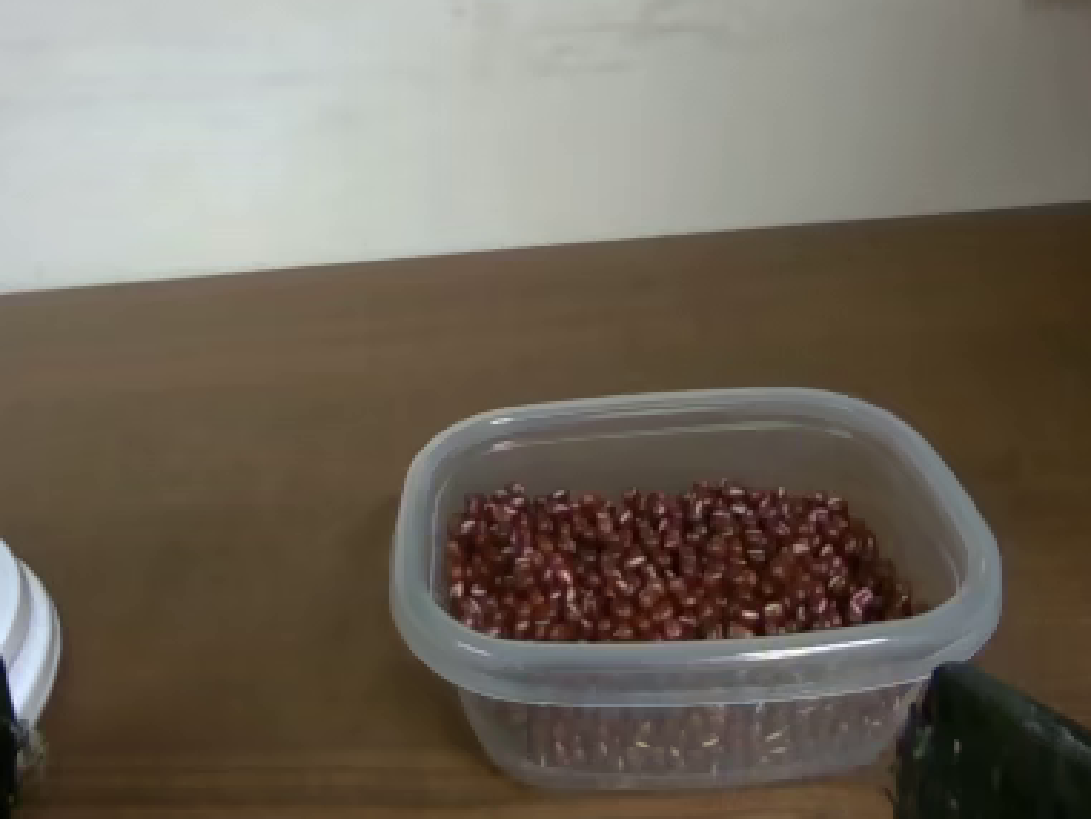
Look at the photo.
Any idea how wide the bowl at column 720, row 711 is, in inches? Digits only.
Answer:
6.1
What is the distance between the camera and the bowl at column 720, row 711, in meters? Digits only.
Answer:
0.236
